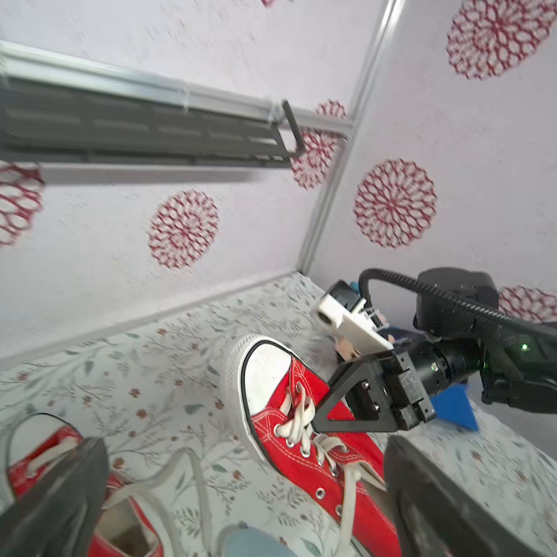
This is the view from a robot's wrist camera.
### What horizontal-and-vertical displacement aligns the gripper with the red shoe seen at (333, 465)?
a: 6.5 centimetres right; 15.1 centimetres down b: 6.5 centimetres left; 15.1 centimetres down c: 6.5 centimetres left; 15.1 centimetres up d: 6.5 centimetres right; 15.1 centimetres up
a

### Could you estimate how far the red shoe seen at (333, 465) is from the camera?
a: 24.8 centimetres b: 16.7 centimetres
a

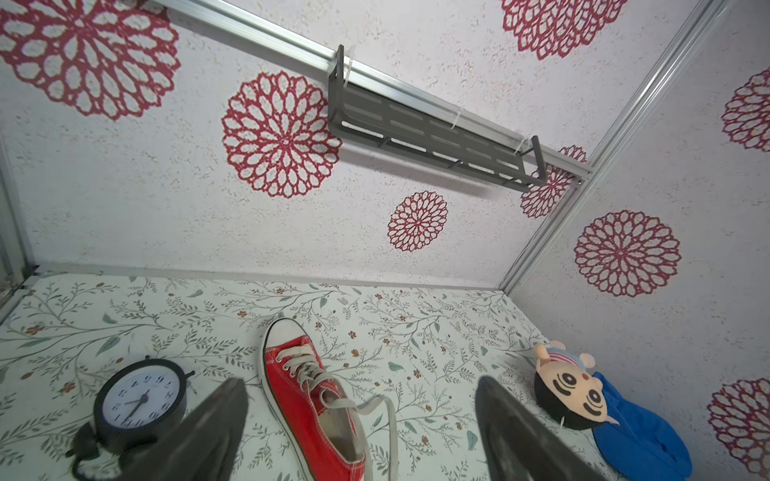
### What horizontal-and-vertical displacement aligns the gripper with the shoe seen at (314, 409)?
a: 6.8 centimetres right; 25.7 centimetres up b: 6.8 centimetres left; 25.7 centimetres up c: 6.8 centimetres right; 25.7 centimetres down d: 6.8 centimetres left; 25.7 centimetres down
d

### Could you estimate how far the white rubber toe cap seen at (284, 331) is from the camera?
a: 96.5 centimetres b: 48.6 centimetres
b

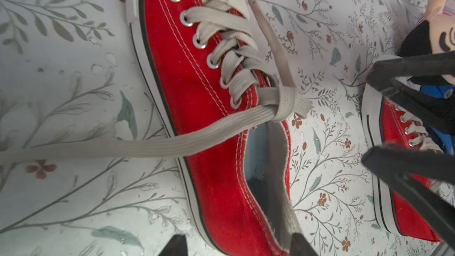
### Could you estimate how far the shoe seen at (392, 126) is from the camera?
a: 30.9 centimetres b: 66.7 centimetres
a

